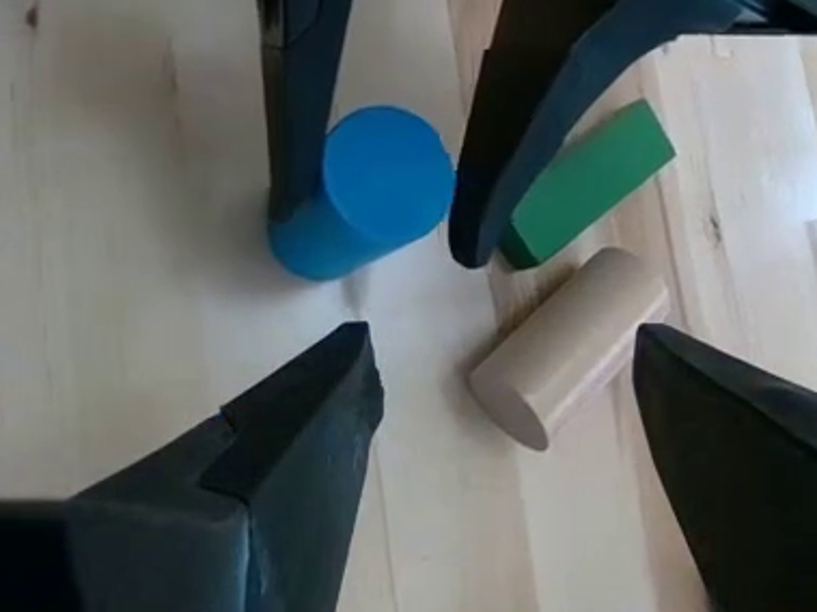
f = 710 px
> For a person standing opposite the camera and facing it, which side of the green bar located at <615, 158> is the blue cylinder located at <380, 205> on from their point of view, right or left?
Right.
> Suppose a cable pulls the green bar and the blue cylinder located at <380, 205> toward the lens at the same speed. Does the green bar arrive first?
No.
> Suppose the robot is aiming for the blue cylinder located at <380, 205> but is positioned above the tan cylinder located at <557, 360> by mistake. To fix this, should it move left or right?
Left.
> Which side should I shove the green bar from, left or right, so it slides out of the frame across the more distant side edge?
Right.
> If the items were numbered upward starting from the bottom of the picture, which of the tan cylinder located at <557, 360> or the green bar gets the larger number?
The green bar.
